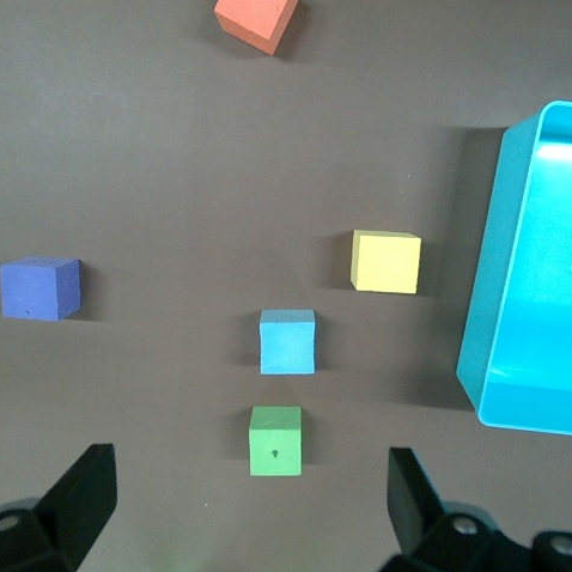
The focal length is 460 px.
Q1. Suppose the blue block at (287, 329) is centered in the frame; which way should the camera turn to center the resting block at (40, 286) instead, right or left?
A1. Left.

Q2. From the camera's angle, does the blue block at (287, 329) head right if it's pushed at the resting block at (40, 286)?
A2. No.

